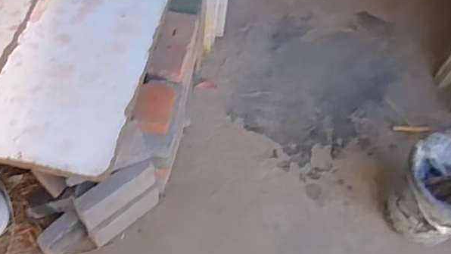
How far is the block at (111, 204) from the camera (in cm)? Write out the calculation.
Edges: (78, 220), (155, 168)
Physical size ≈ 26.4 cm
Size in pixels = sqrt((155 - 78)^2 + (220 - 168)^2) = 93 px
Focal length ≈ 470 px
Depth = focal length * physical size / size in pixels = 470 * 26.4 / 93 = 133.4 cm
